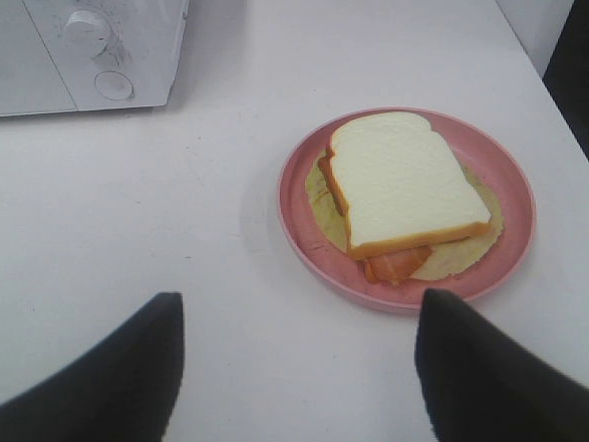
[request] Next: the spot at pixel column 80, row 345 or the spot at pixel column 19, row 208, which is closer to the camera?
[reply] the spot at pixel column 80, row 345
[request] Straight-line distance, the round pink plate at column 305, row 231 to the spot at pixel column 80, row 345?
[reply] 7.5 inches
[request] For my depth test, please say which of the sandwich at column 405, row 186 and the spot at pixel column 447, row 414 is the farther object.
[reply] the sandwich at column 405, row 186
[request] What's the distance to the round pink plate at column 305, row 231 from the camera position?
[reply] 16.5 inches
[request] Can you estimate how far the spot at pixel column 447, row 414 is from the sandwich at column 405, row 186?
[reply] 11.7 inches
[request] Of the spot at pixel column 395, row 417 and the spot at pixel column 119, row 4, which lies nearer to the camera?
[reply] the spot at pixel column 395, row 417
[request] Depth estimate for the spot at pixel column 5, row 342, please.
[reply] 15.2 inches
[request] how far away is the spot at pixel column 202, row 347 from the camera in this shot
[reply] 14.7 inches
